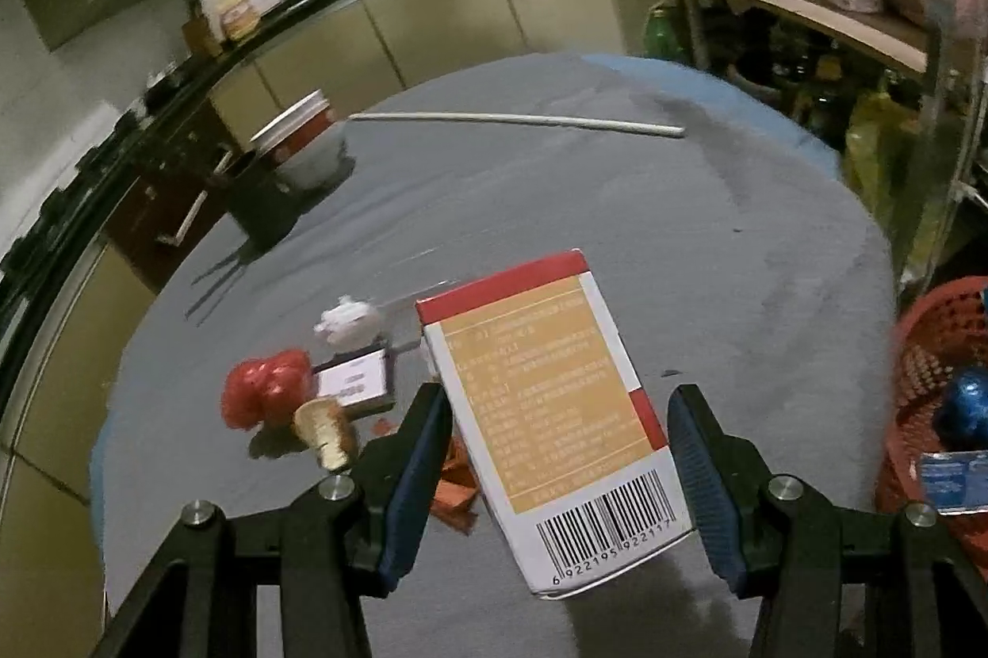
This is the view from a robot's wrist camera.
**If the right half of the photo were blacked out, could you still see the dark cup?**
yes

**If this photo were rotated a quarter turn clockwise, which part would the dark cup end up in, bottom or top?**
top

